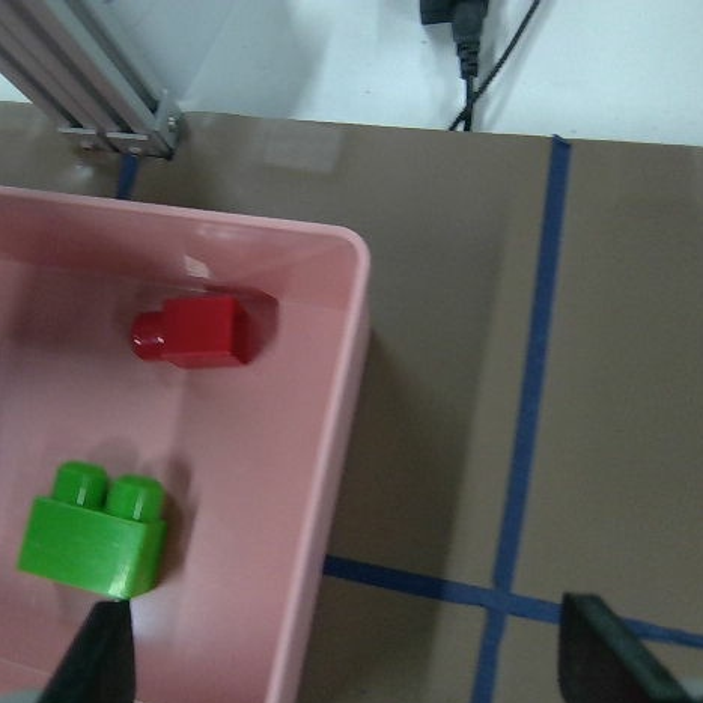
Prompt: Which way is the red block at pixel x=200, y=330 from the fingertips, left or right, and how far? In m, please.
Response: Left by 0.058m.

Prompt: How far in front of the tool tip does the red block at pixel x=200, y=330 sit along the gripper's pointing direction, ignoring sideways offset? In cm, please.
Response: 20.2cm.

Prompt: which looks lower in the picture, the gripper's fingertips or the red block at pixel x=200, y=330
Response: The gripper's fingertips.

